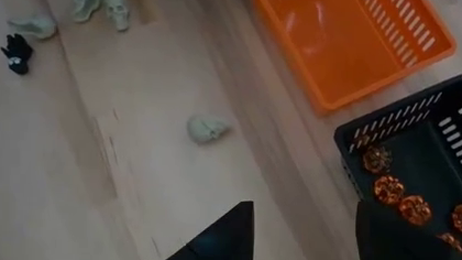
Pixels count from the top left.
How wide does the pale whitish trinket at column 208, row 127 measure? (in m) Around 0.022 metres
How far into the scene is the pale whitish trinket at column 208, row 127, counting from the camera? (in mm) Around 285 millimetres
